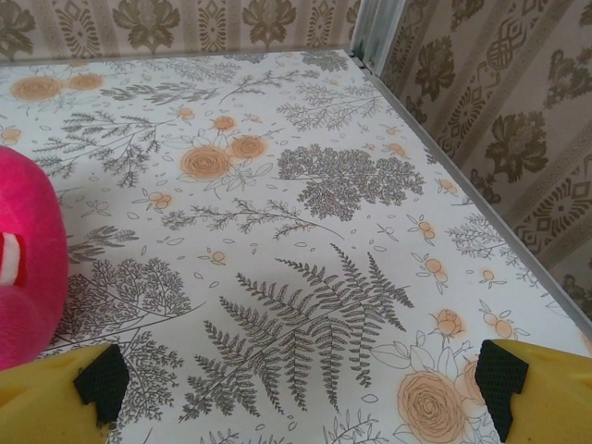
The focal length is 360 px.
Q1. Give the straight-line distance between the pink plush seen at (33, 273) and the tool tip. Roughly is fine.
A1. About 158 mm.

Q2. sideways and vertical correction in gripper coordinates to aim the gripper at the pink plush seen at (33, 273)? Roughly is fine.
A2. Left 132 mm, then down 27 mm.

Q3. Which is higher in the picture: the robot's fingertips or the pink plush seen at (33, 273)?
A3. The pink plush seen at (33, 273).

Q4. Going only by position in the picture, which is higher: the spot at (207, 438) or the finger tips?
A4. The finger tips.

